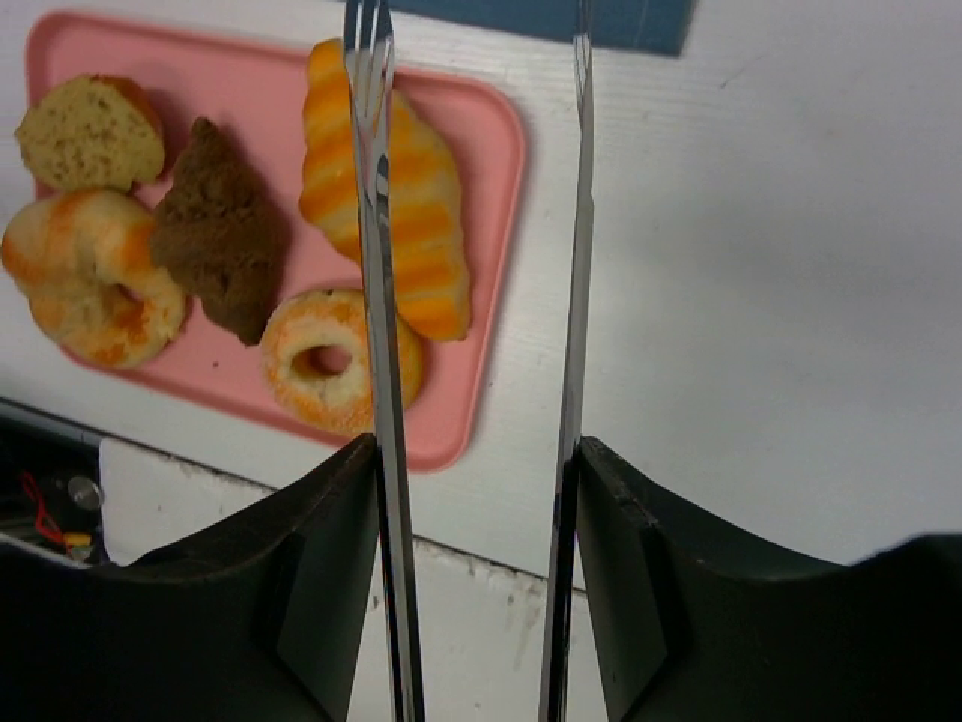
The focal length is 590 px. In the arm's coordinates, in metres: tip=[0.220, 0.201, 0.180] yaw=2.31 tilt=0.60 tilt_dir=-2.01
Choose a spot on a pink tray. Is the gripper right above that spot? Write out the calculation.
Pink tray: pixel (248, 86)
Going straight down, the gripper lands at: (567, 299)
Error right in the picture ≈ -0.176 m
Error up in the picture ≈ 0.112 m
Picture right, in the arm's axes = (cos(yaw), sin(yaw)) = (cos(2.31), sin(2.31)) = (-0.674, 0.739)
Picture up, in the arm's axes = (-sin(yaw), cos(yaw)) = (-0.739, -0.674)
Move = error right × picture right + error up × picture up = -0.176 × (-0.674, 0.739) + 0.112 × (-0.739, -0.674) = (0.036, -0.206) m
New position = tip + move = (0.220, 0.201) + (0.036, -0.206) = (0.256, -0.005) m
Length of the move = √(0.036² + (-0.206)²) = 0.209 m
Lined up (within 0.02 m)? 0.209 ≥ 0.02, so no
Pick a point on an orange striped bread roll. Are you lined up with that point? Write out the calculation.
Orange striped bread roll: pixel (432, 282)
Going straight down, the gripper lands at: (567, 299)
Error right in the picture ≈ -0.062 m
Error up in the picture ≈ 0.013 m
Picture right, in the arm's axes = (cos(yaw), sin(yaw)) = (cos(2.31), sin(2.31)) = (-0.674, 0.739)
Picture up, in the arm's axes = (-sin(yaw), cos(yaw)) = (-0.739, -0.674)
Move = error right × picture right + error up × picture up = -0.062 × (-0.674, 0.739) + 0.013 × (-0.739, -0.674) = (0.032, -0.055) m
New position = tip + move = (0.220, 0.201) + (0.032, -0.055) = (0.252, 0.146) m
Length of the move = √(0.032² + (-0.055)²) = 0.064 m
Lined up (within 0.02 m)? 0.064 ≥ 0.02, so no
